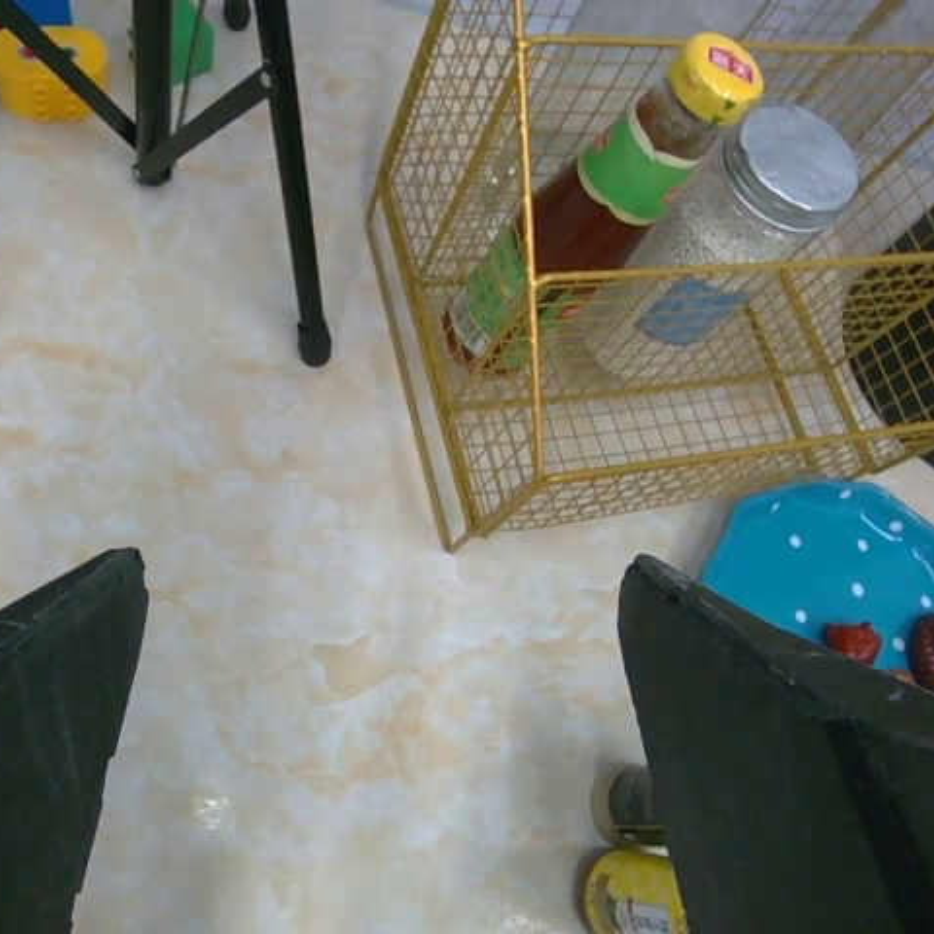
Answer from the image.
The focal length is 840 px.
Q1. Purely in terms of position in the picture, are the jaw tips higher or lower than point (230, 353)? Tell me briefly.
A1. In the picture, the jaw tips appear lower than point (230, 353).

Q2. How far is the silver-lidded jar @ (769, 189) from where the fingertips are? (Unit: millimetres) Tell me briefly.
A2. 278 mm.

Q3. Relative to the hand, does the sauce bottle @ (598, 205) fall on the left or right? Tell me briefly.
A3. Looks like right.

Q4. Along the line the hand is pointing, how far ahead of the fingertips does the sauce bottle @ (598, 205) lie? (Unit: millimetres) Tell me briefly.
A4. 213 mm along the approach axis.

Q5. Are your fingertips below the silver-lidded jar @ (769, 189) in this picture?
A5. Yes.

